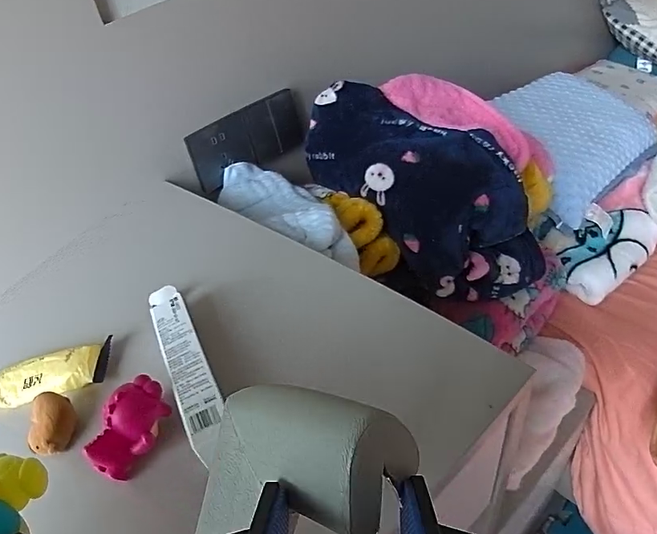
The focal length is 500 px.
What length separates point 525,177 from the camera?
0.583 meters

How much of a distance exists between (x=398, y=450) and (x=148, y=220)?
0.462 meters

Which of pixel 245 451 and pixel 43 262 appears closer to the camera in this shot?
pixel 245 451

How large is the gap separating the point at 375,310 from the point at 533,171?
37.2 cm

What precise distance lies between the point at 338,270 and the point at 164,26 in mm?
383

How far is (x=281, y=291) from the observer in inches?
14.77

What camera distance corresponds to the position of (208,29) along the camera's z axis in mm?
555

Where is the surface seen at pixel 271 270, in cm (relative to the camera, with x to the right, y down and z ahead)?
(-4.6, 0.2, 39.9)

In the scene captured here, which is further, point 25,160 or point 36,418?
point 25,160

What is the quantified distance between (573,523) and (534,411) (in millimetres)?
502

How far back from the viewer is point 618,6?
1.210m

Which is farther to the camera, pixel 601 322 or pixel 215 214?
pixel 601 322

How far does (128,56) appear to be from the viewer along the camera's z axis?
19.77 inches

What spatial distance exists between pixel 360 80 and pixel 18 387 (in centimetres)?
64.3

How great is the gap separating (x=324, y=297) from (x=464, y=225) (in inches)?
8.16

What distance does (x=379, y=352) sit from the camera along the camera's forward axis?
311mm

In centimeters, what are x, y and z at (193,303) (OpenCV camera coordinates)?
(-10.8, 2.7, 38.7)

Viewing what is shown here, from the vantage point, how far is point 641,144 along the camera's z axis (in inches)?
30.78

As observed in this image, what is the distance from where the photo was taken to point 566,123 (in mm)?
772

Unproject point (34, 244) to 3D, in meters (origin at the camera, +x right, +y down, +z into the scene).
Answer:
(-0.338, -0.043, 0.501)

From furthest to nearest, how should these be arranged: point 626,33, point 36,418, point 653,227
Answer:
point 626,33 > point 653,227 > point 36,418

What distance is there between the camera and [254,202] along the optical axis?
0.615m

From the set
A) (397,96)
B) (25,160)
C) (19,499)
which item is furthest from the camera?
(397,96)
